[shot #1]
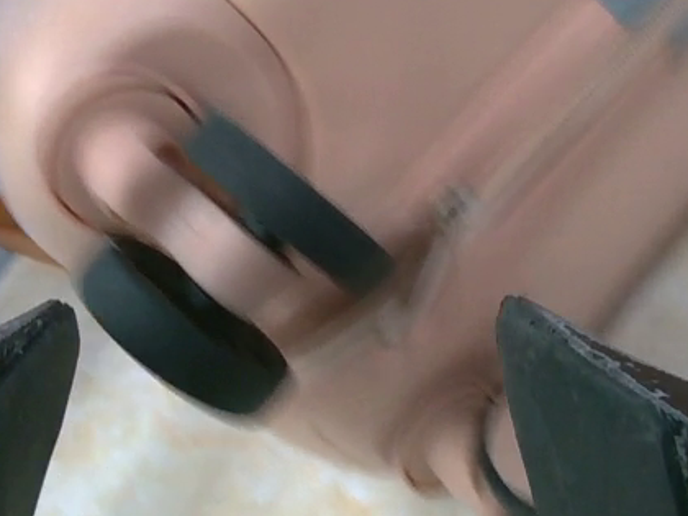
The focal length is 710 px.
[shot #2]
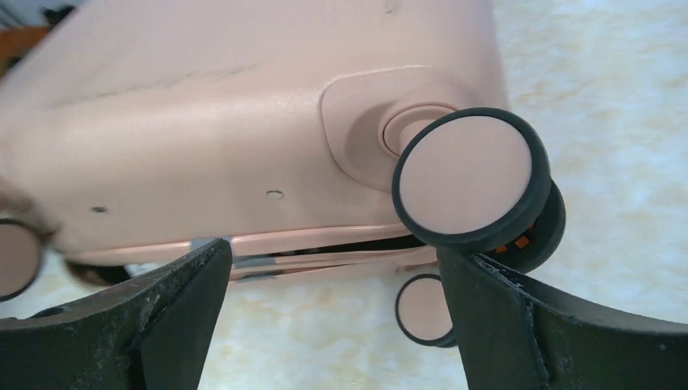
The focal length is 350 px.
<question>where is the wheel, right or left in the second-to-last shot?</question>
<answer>left</answer>
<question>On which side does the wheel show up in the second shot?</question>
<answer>right</answer>
